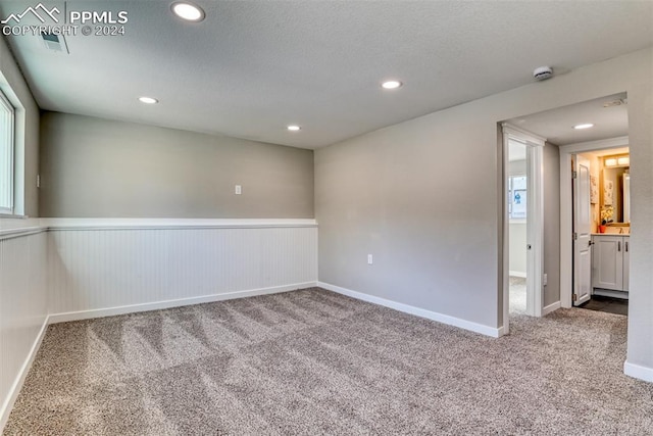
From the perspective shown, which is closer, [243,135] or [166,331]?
[166,331]

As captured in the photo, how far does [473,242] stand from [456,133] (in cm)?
108

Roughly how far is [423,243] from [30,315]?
347cm

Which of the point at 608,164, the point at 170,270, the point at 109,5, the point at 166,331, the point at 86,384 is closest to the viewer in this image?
the point at 109,5

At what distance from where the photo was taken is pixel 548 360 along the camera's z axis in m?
2.49

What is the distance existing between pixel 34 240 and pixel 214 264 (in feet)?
6.34

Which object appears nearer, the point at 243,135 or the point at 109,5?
the point at 109,5

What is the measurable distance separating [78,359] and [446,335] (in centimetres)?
301

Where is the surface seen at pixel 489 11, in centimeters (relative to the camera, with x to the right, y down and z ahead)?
(86, -109, 175)

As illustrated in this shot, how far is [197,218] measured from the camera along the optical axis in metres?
4.22

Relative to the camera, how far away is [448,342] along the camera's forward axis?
9.33 feet

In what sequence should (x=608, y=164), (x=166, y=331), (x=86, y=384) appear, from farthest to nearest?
(x=608, y=164)
(x=166, y=331)
(x=86, y=384)

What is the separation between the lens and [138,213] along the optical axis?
3854 millimetres

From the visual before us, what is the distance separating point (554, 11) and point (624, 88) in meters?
0.95

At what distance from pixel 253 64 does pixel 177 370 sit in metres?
2.24

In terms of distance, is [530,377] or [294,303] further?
[294,303]

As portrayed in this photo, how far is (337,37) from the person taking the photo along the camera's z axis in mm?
2006

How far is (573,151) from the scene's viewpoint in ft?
12.7

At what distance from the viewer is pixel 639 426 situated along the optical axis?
1.72 metres

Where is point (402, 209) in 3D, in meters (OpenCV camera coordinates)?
(0.87, -0.09, 3.79)

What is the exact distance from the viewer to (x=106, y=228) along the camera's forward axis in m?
3.60

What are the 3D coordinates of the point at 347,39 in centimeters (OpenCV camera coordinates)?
(13, -110, 203)

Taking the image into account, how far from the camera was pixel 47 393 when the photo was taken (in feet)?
6.63
